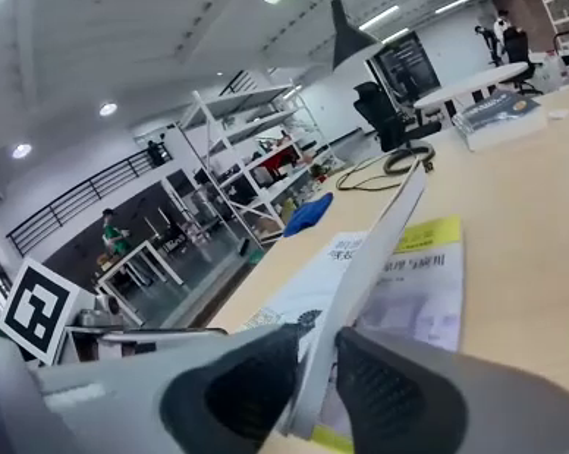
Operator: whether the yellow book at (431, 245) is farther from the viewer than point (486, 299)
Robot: Yep.
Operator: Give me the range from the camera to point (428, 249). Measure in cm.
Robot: That's 21.0 cm.
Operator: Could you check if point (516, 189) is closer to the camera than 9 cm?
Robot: Nope.
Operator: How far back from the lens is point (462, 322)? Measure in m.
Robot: That's 0.143 m.
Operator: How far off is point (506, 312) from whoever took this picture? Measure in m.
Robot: Looks like 0.120 m.
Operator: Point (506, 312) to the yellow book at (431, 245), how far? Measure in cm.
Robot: That's roughly 10.5 cm.
